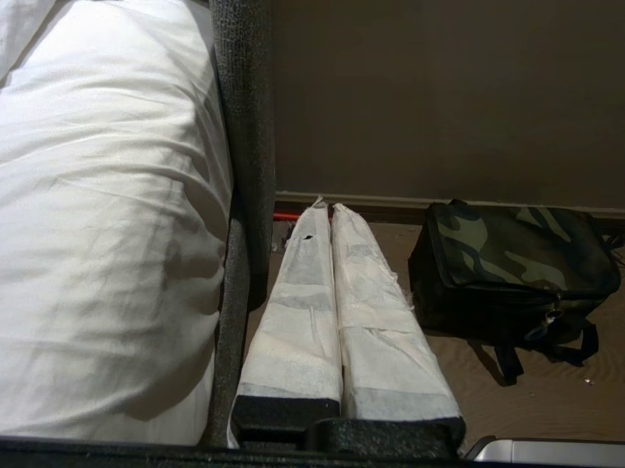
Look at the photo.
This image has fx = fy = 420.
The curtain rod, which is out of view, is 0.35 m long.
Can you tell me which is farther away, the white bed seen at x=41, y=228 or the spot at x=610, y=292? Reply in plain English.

Of the white bed seen at x=41, y=228 and the spot at x=610, y=292, the more remote from the camera is the spot at x=610, y=292.

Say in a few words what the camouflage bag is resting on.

The brown floor

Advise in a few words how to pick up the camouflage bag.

Grip it by a strap.

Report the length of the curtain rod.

The curtain rod is 0.35 m long.

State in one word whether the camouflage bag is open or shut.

Shut

